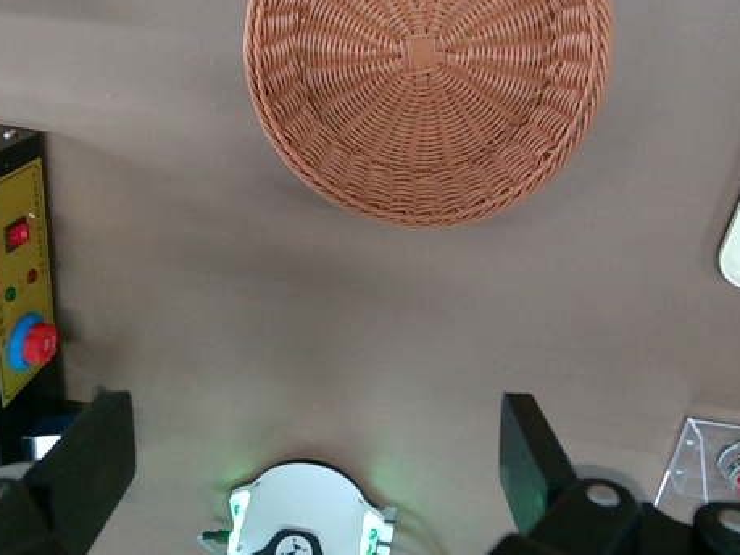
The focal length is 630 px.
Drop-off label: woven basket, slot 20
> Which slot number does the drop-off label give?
Slot 20
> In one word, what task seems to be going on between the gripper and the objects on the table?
Manipulation
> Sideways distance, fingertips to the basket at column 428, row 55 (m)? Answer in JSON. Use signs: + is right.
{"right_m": 0.066}
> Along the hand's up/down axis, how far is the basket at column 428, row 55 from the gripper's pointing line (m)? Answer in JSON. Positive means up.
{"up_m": 0.114}
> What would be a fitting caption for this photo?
A robot gripper's view of a tabletop with a woven basket, a yellow control panel and a white device.
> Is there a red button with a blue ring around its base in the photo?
Yes, on the yellow panel.
